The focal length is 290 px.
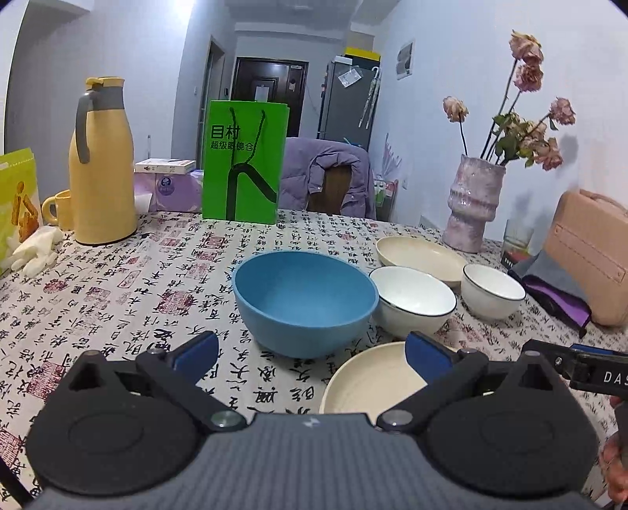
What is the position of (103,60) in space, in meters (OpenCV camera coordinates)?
(-2.213, -2.121, 1.934)

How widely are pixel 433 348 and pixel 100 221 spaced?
56.6 centimetres

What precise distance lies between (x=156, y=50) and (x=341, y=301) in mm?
3125

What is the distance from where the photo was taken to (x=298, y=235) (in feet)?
2.043

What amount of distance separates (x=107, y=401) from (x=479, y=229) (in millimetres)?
802

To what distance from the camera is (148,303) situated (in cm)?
33.6

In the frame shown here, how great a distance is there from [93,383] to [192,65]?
339.9 centimetres

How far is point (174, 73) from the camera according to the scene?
7.112 ft

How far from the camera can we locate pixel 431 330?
0.318 m

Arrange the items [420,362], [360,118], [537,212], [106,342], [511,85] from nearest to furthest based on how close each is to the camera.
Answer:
[420,362]
[106,342]
[537,212]
[511,85]
[360,118]

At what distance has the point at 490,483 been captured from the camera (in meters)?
0.034

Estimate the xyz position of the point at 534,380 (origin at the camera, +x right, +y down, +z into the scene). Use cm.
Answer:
(7.6, 4.1, 7.2)

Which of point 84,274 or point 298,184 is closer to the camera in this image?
point 84,274

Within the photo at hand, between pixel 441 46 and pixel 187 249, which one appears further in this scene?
pixel 441 46

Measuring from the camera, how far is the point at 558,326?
0.405 metres

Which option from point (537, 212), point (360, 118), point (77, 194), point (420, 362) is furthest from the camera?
point (360, 118)

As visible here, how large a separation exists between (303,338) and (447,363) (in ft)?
0.519

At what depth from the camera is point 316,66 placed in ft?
13.488

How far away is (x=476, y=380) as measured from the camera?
0.252ft

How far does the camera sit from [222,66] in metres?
3.473

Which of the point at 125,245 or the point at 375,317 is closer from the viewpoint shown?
the point at 375,317

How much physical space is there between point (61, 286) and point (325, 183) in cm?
116.1

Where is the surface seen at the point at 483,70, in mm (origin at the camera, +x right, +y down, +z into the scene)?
(846, -944, 1036)
